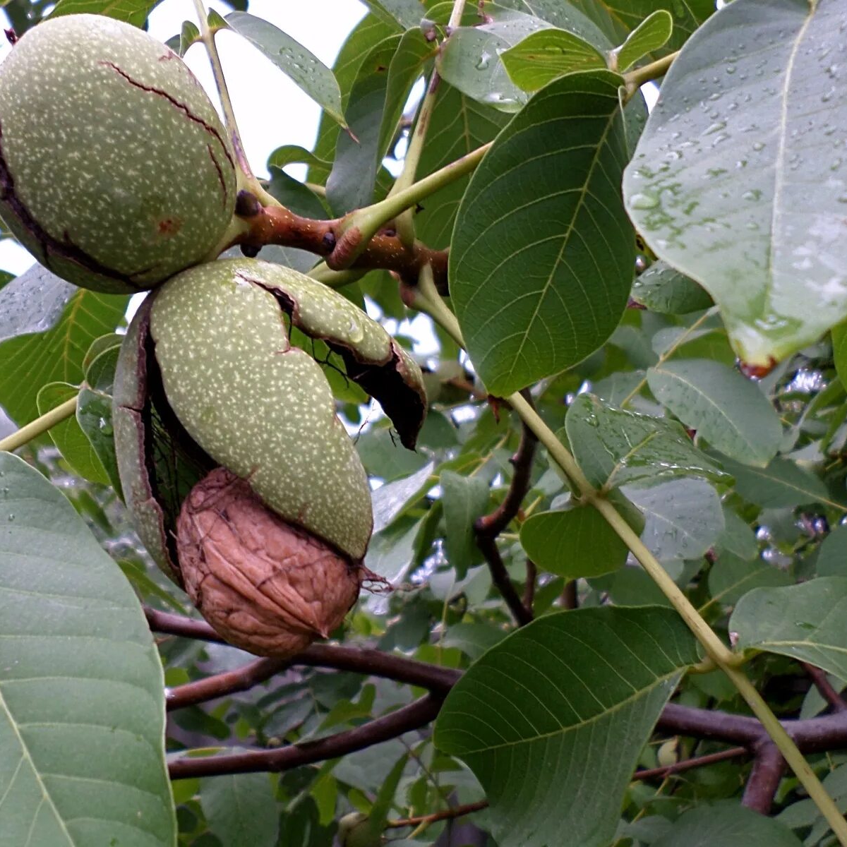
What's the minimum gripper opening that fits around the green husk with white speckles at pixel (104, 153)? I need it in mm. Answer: 49 mm
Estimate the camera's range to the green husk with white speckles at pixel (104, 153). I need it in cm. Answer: 22.7 cm
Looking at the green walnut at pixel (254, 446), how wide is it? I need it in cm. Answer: 5.2 cm
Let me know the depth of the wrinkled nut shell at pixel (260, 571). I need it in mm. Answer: 226 mm
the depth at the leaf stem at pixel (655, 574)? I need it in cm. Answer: 25.6 cm
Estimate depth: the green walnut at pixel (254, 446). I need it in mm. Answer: 222 mm
